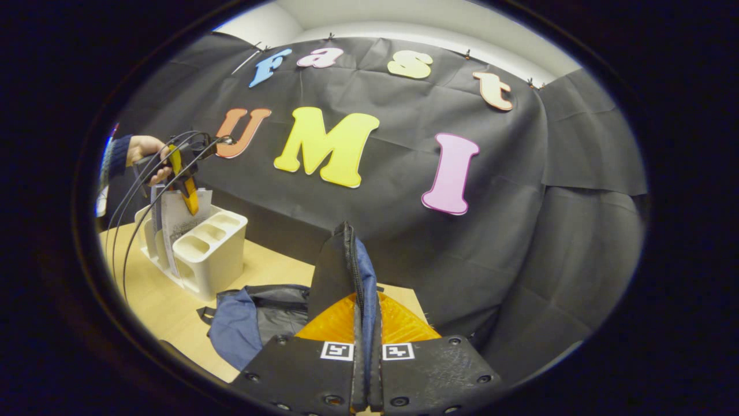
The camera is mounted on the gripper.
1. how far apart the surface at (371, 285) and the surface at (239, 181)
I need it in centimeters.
about 79.6 centimeters
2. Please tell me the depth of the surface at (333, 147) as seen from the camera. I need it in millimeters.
about 609 millimeters
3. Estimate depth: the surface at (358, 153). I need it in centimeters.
about 60.0 centimeters
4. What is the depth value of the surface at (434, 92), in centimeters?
about 52.5 centimeters
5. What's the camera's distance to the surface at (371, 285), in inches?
about 5.3 inches
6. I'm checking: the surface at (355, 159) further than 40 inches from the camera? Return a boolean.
false
